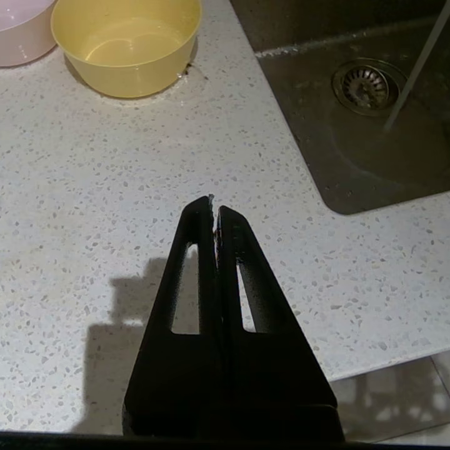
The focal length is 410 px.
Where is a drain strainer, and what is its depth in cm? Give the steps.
Position in the image: (368, 80)
Edge pixels: (337, 70), (395, 99)
Apparent span = sqrt((395 - 337)**2 + (99 - 70)**2) = 65 px
Actual span ~ 10.3 cm
Distance = focal length * actual span / apparent span = 410 * 10.3 / 65 = 65.0 cm
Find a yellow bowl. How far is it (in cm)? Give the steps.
Position in the image: (124, 38)
Edge pixels: (62, 48), (192, 48)
Apparent span = 192 - 62 = 130 px
Actual span ~ 10.8 cm
Distance = focal length * actual span / apparent span = 410 * 10.8 / 130 = 34.1 cm
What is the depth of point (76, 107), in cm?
34.9
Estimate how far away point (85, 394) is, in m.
0.252
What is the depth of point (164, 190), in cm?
31.2
